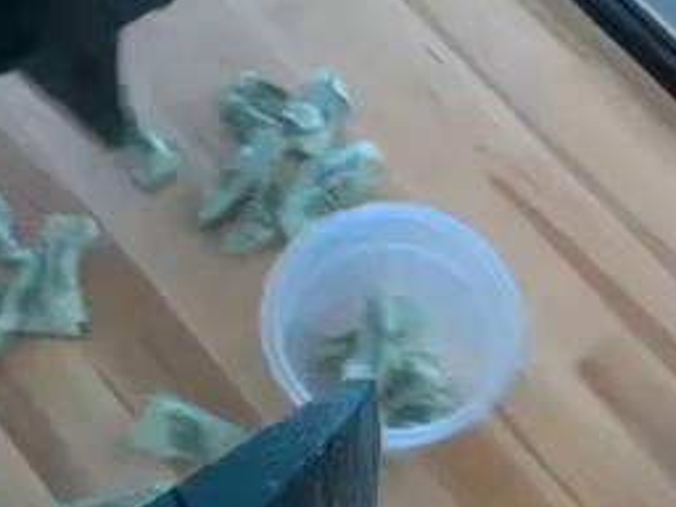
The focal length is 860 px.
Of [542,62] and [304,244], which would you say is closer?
[304,244]

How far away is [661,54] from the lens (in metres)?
0.521

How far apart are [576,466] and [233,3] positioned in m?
0.332

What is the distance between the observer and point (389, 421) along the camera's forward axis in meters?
0.413

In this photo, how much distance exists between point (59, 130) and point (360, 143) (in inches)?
6.11

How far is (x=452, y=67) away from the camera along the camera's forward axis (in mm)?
523

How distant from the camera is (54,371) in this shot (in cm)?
43.2

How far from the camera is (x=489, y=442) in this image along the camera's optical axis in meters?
0.421

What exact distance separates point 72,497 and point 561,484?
0.222 meters

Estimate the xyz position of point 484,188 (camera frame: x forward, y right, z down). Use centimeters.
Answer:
(48.6, 8.4, -3.7)

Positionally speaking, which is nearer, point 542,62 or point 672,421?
point 672,421

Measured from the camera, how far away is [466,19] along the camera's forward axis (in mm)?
540

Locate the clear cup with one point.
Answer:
[389, 320]

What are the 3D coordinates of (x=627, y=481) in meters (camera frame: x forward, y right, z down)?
(0.412, 0.145, 0.116)

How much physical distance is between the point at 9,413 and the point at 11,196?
0.369 feet

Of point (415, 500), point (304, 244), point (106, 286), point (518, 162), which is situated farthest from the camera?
point (518, 162)

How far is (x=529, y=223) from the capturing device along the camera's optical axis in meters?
0.477

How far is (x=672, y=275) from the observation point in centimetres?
46.4
